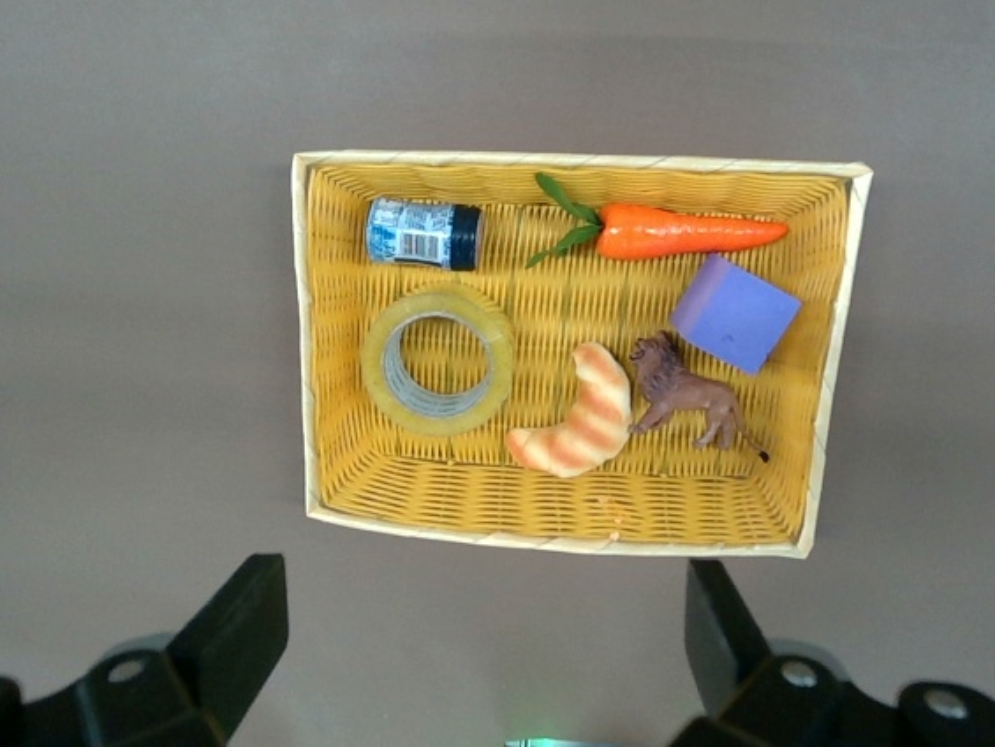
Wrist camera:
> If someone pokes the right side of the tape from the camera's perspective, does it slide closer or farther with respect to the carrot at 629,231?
farther
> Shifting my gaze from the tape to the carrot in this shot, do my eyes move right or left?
right
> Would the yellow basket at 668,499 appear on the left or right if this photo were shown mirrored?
left
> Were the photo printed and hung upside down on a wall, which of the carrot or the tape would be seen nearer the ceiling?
the tape
